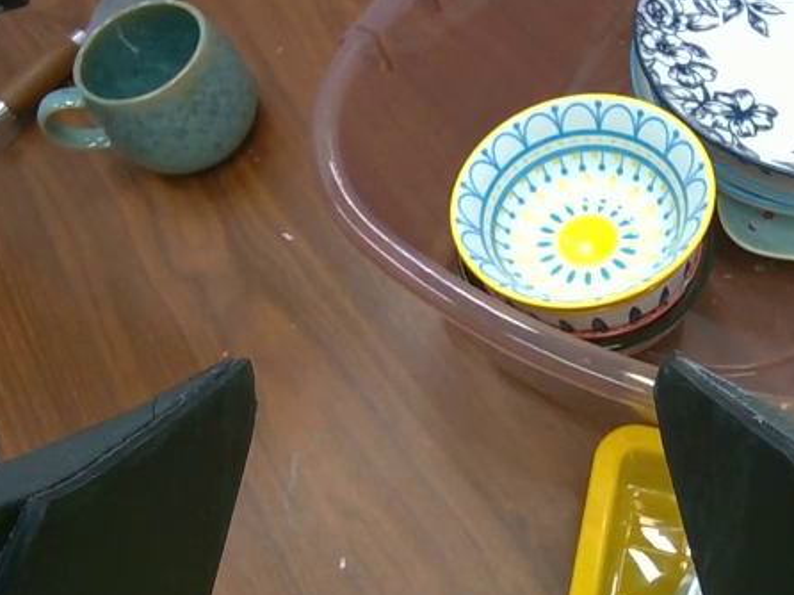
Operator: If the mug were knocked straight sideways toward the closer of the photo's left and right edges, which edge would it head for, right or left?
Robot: Left
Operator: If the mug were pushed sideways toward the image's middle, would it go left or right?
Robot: Right
